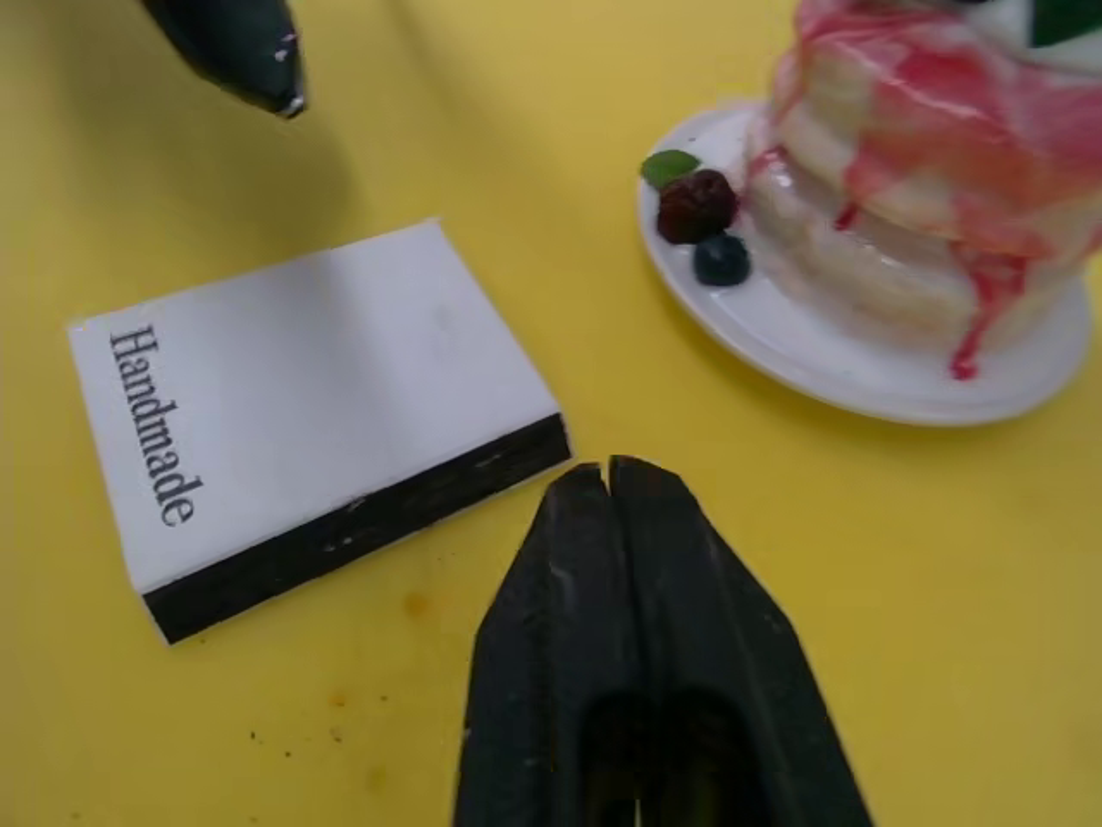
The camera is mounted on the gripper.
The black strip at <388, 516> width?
10 mm
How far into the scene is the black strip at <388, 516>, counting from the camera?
130 mm
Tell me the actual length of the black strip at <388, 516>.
84 mm
